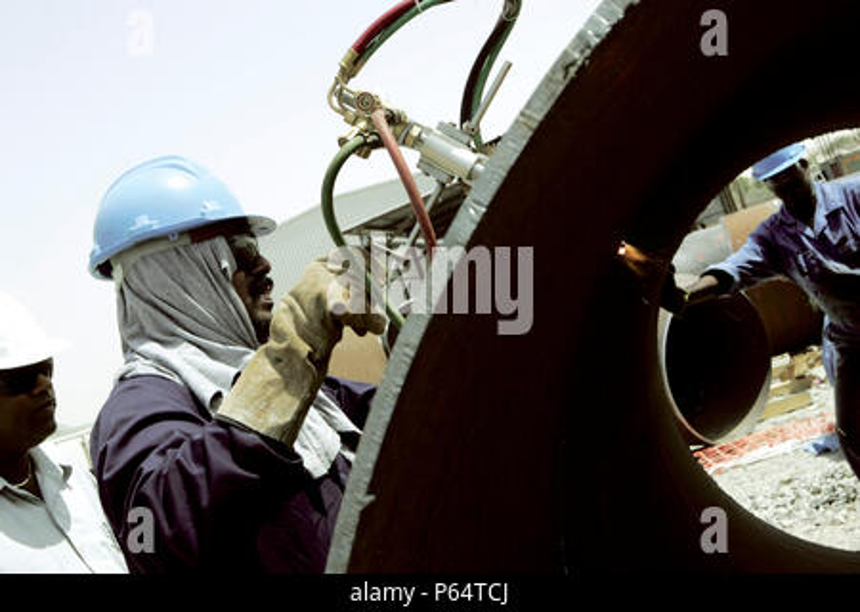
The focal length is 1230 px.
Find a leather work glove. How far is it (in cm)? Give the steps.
Position in the image: (301, 349)
Edges: (249, 427), (365, 255)
Size in the image = √((365 - 249)² + (427 - 255)²) = 207 px
Actual size ≈ 29.6 cm
Depth = focal length × actual size / size in the image = 1230 × 29.6 / 207 = 175.9 cm
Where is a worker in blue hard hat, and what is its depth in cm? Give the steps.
Position in the image: (216, 383)
Edges: (174, 157), (255, 570)
Size in the image = √((255 - 174)² + (570 - 157)²) = 421 px
Actual size ≈ 63.8 cm
Depth = focal length × actual size / size in the image = 1230 × 63.8 / 421 = 186.4 cm
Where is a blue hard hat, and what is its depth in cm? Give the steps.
Position in the image: (163, 207)
Edges: (96, 222), (232, 194)
Size in the image = √((232 - 96)² + (222 - 194)²) = 139 px
Actual size ≈ 25.1 cm
Depth = focal length × actual size / size in the image = 1230 × 25.1 / 139 = 222.1 cm
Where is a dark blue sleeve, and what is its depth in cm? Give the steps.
Position in the image: (186, 479)
Edges: (96, 421), (323, 557)
Size in the image = √((323 - 96)² + (557 - 421)²) = 265 px
Actual size ≈ 37.2 cm
Depth = focal length × actual size / size in the image = 1230 × 37.2 / 265 = 172.7 cm
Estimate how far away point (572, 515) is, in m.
1.620
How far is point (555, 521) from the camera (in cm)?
158.4
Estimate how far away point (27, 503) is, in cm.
251.8
